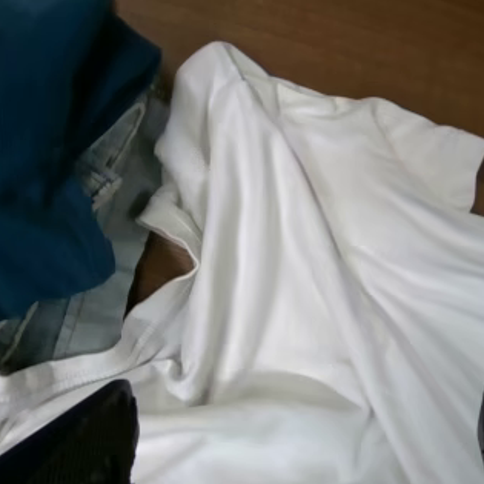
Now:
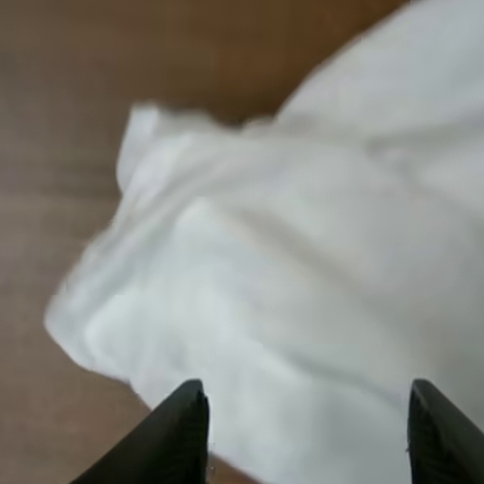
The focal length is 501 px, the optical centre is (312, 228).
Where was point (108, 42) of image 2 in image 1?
[309, 46]
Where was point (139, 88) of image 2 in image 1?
[322, 72]
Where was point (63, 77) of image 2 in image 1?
[285, 60]
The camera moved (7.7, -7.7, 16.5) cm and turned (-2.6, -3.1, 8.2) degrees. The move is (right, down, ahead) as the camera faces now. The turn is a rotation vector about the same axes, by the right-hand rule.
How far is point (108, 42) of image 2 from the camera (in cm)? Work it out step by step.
In image 1: (309, 46)
Lens distortion: small
Without the rotation = (309, 46) rotated by (2.6, 3.1, -8.2) degrees = (308, 20)
Shift in x = 308 - 108 = 200 px
Pixels from centre = 308 - 312 = -4 px
Depth = (focal length · move right - pixels from centre · move ahead) / shift = (501 · 7.7 - (-4) · 16.5) / 200 = (3857.7 - (-66)) / 200 = 3923.7 / 200 = 19.6 cm
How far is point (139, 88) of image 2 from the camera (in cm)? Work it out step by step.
In image 1: (322, 72)
Lens distortion: small
Without the rotation = (322, 72) rotated by (2.6, 3.1, -8.2) degrees = (325, 45)
Shift in x = 325 - 139 = 186 px
Pixels from centre = 325 - 312 = 13 px
Depth = (focal length · move right - pixels from centre · move ahead) / shift = (501 · 7.7 - 13 · 16.5) / 186 = (3857.7 - 214.5) / 186 = 3643.2 / 186 = 19.6 cm
